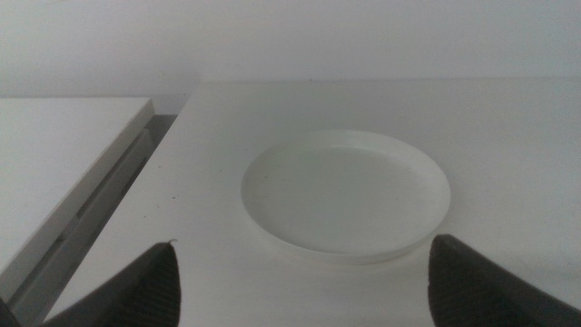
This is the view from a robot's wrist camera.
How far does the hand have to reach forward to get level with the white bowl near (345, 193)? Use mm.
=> Ignoring sideways offset, the white bowl near (345, 193) is ahead of the fingertips along the approach axis by 250 millimeters.
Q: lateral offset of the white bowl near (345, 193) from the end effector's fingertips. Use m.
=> The lateral offset of the white bowl near (345, 193) from the gripper fingertips is 0.048 meters right.
